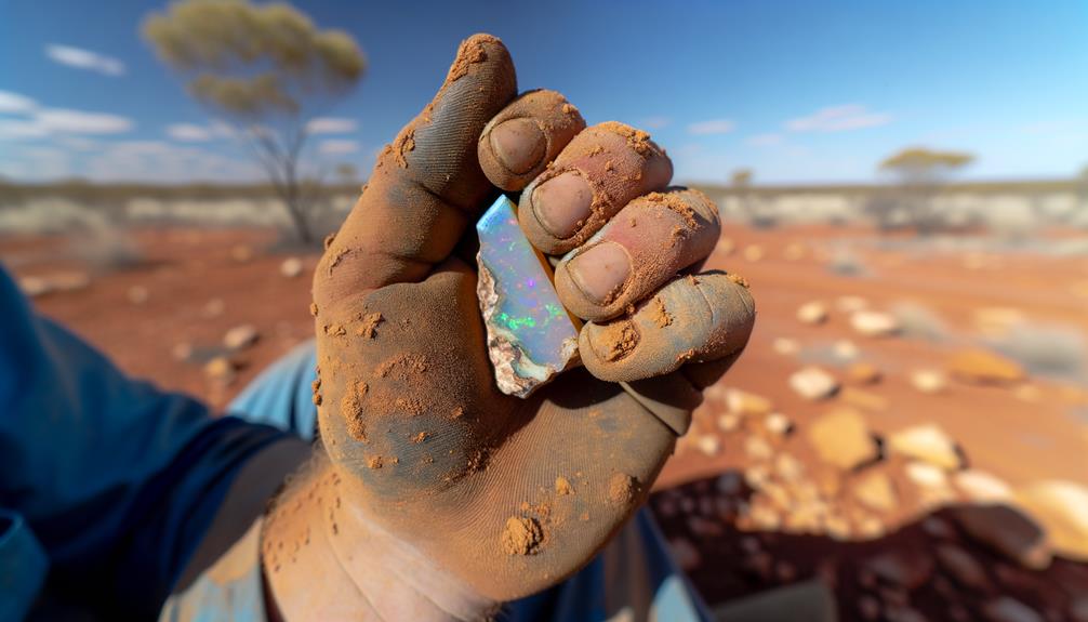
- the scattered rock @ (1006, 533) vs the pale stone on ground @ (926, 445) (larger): scattered rock
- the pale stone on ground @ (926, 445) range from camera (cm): 68.8
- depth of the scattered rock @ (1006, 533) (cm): 56.6
